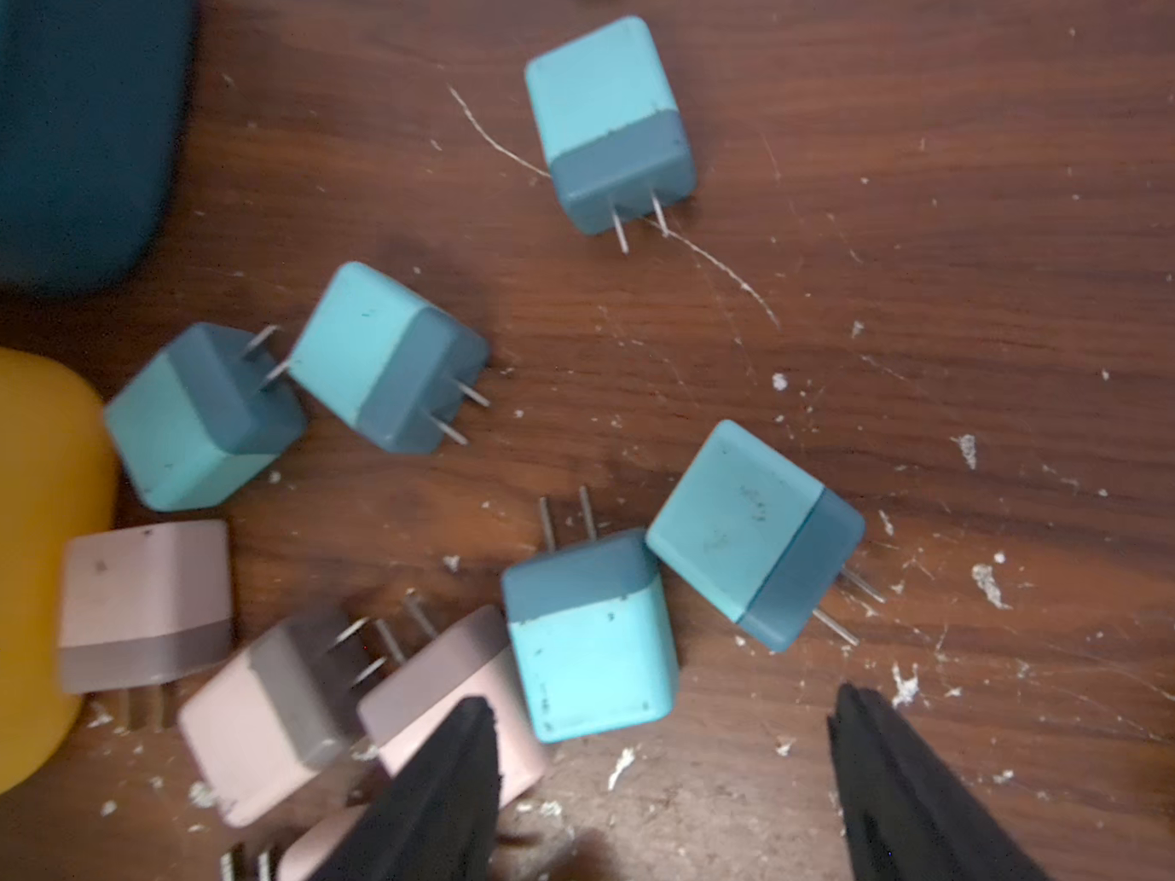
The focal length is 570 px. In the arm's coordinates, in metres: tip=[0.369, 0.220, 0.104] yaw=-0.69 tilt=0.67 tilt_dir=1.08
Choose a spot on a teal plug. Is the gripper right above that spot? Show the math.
Teal plug: at (591, 650)
Where the gripper would land: (692, 630)
Gap right in the picture ≈ -0.026 m
Gap up in the picture ≈ -0.002 m
Picture right, in the arm's axes = (cos(yaw), sin(yaw)) = (cos(-0.69), sin(-0.69)) = (0.771, -0.637)
Picture up, in the arm's axes = (-sin(yaw), cos(yaw)) = (0.637, 0.771)
Move = gap right × picture right + gap up × picture up = -0.026 × (0.771, -0.637) + (-0.002) × (0.637, 0.771) = (-0.021, 0.015) m
New position = tip + move = (0.369, 0.220) + (-0.021, 0.015) = (0.348, 0.235) m
Distance to move = √((-0.021)² + 0.015²) = 0.026 m
Lined up (within 0.02 m)? 0.026 ≥ 0.02, so no
